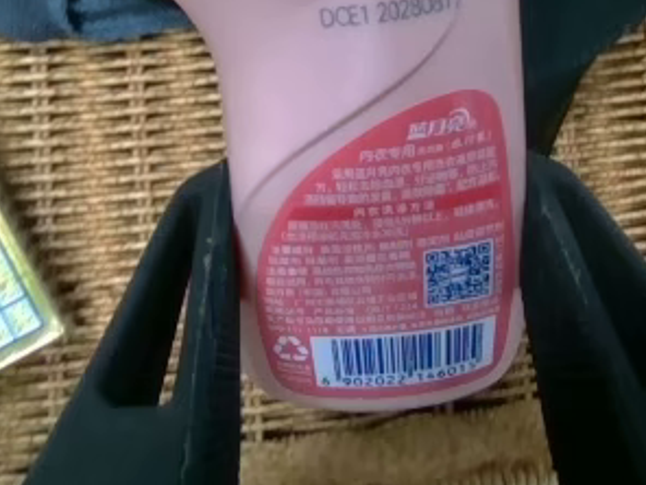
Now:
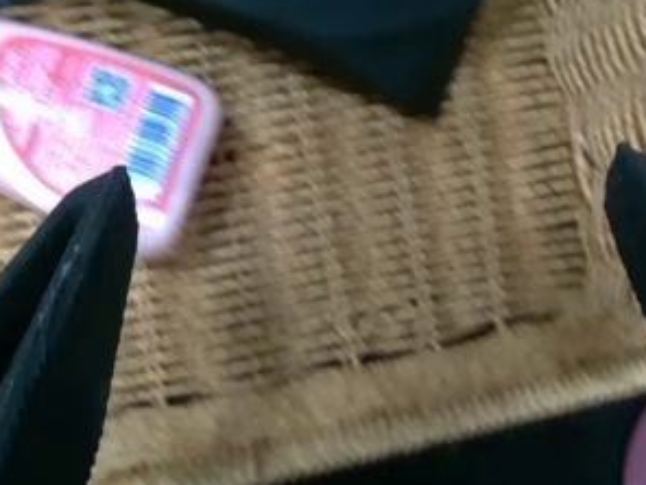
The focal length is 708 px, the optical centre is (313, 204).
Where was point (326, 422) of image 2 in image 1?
[435, 471]
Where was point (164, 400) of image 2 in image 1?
[262, 436]
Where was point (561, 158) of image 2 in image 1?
out of view
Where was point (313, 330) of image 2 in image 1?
hidden
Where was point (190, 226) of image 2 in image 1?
hidden
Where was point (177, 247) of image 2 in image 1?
hidden
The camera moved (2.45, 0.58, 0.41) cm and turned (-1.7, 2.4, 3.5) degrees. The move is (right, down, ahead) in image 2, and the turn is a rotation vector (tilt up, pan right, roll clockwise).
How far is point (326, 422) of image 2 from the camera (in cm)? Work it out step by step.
In image 1: (435, 471)
Lens distortion: small
With the camera's turn undone = (435, 471) rotated by (1.7, -2.4, -3.5) degrees = (419, 439)
Parallax in x = 419 - 326 = 93 px
Pixels from centre = 419 - 313 = 106 px
Depth = (focal length * move right - pixels from centre * move ahead) / parallax = (708 * 2.45 - 106 * 0.41) / 93 = (1734.6 - 43.46) / 93 = 1691.14 / 93 = 18.2 cm
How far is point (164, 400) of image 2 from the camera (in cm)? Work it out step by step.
In image 1: (262, 436)
Lens distortion: small
With the camera's turn undone = (262, 436) rotated by (1.7, -2.4, -3.5) degrees = (246, 417)
Parallax in x = 246 - 164 = 82 px
Pixels from centre = 246 - 313 = -67 px
Depth = (focal length * move right - pixels from centre * move ahead) / parallax = (708 * 2.45 - (-67) * 0.41) / 82 = (1734.6 - (-27.47)) / 82 = 1762.07 / 82 = 21.5 cm
